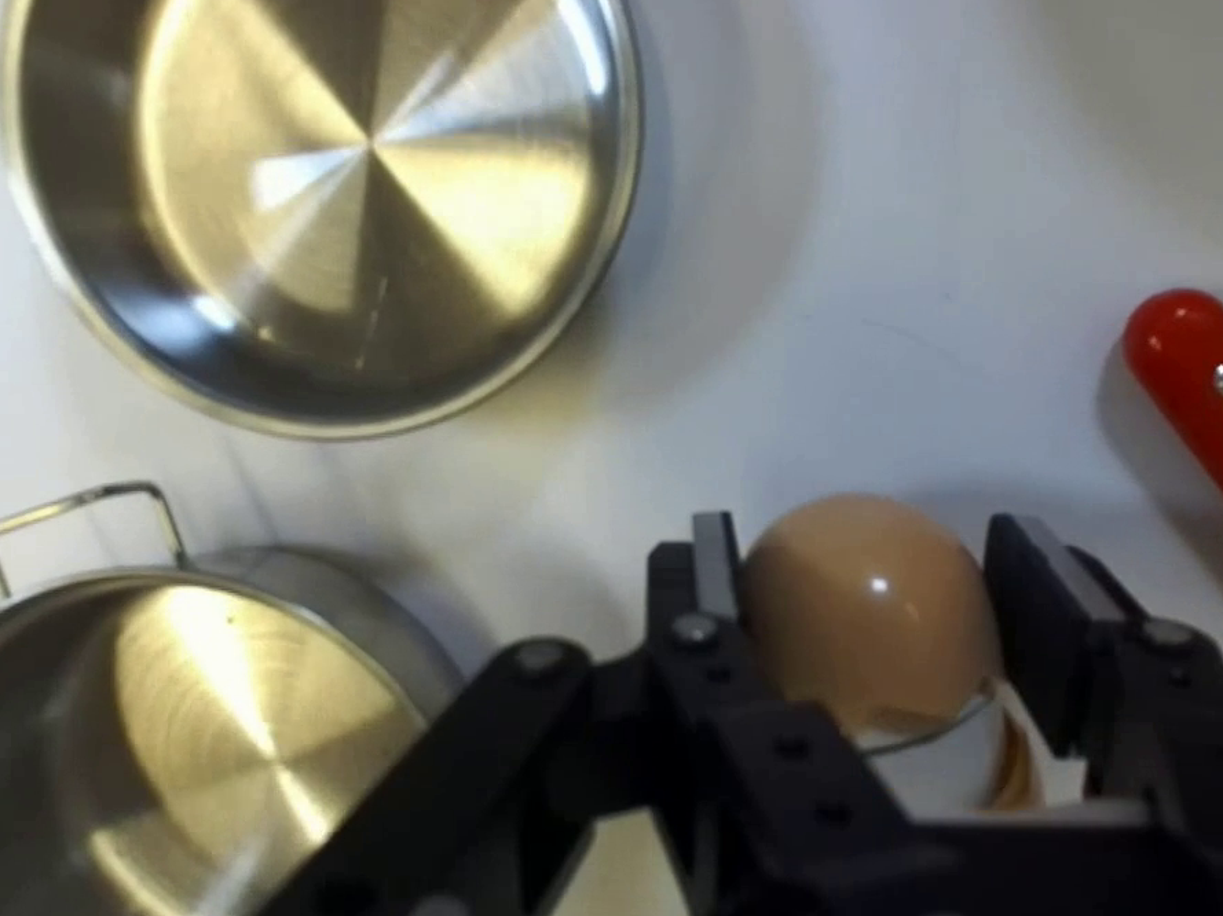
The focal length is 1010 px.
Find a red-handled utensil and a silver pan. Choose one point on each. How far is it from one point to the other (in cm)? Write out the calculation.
Red-handled utensil: at (1197, 363), depth ≈ 16.4 cm
Silver pan: at (322, 150), depth ≈ 17.6 cm
Offset across the image ≈ 15.1 cm
Depth offset = 17.6 - 16.4 = 1.2 cm
Straight-line distance = √(offset across the image² + depth offset²) = √(15.1² + 1.2²) = 15.1 cm
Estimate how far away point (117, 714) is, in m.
0.199
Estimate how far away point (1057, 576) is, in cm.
14.4
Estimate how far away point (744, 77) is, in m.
0.174
